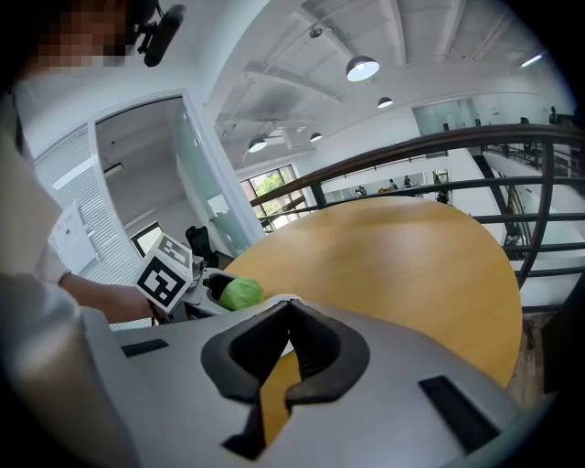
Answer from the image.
For this photo, is the cabbage at [239, 293] or pixel [377, 169] closer to the camera?
Answer:
The cabbage at [239, 293]
For this photo, is pixel [317, 240] or pixel [315, 128] closer to the camera?
Answer:
Pixel [317, 240]
For this photo, is pixel [414, 179] or pixel [237, 210] closer to the camera?
Answer:
Pixel [237, 210]
For this photo, is pixel [404, 170] or pixel [285, 263] closer to the camera?
Answer:
Pixel [285, 263]
Roughly how far is pixel [237, 210] from pixel [414, 179] in the actual scene?
Answer:
About 473cm
